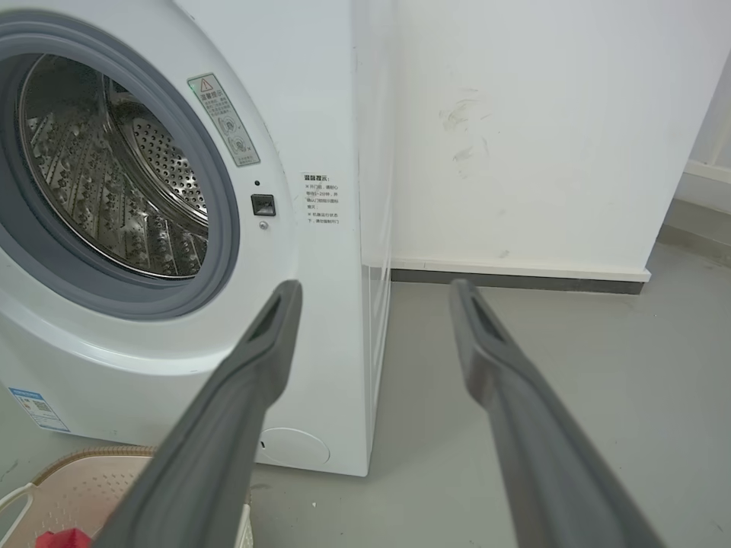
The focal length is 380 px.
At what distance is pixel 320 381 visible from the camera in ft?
1.570

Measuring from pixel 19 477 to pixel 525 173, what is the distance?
116.3 centimetres

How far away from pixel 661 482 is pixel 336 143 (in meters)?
0.738

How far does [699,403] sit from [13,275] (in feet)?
3.845

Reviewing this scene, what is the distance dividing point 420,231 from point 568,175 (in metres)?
0.374

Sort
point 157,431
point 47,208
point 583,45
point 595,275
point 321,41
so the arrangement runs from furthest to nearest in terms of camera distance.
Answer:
point 595,275, point 583,45, point 157,431, point 47,208, point 321,41

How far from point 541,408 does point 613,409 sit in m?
0.816

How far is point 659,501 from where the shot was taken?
1.877ft

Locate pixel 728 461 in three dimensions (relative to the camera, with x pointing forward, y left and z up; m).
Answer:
(0.618, -0.626, -0.325)

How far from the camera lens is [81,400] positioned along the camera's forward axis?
58.8 cm

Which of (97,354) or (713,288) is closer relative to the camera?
(97,354)

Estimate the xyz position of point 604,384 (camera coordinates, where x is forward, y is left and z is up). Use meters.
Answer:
(0.767, -0.493, -0.228)

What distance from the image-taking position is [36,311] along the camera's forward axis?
51.2 centimetres

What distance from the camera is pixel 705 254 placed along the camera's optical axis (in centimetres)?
116.0

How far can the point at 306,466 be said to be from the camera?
1.979 feet

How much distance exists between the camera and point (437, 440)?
2.218ft

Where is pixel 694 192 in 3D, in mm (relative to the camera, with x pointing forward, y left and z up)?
(1260, -1138, 284)

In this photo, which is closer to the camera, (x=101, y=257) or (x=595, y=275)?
(x=101, y=257)

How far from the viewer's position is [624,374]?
789mm

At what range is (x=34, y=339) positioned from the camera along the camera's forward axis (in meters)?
0.516

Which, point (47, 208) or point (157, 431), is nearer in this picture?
point (47, 208)

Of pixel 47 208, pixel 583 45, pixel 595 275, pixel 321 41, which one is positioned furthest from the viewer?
pixel 595 275

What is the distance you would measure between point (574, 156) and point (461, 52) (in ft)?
1.140
